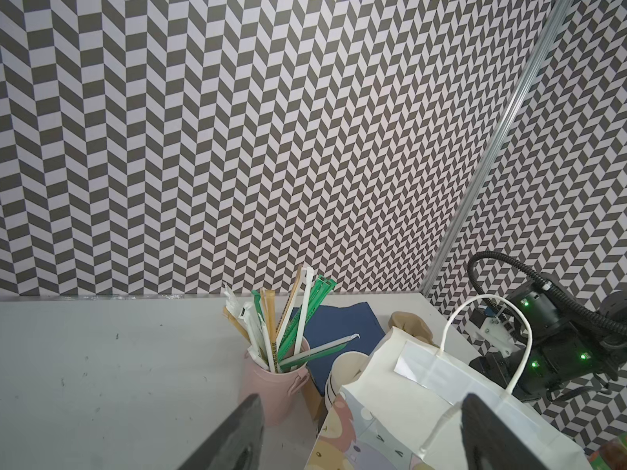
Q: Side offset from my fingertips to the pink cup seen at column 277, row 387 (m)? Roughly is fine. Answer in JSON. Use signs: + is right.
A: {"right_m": -0.11}
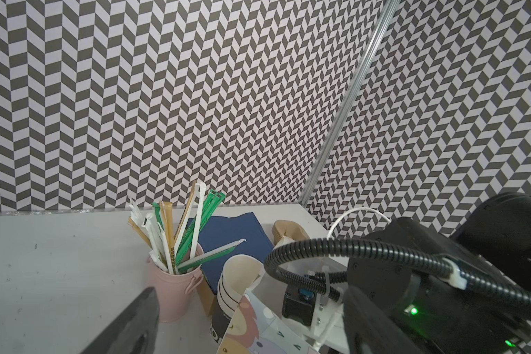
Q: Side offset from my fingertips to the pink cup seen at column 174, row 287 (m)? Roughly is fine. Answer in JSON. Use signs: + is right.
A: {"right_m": -0.11}
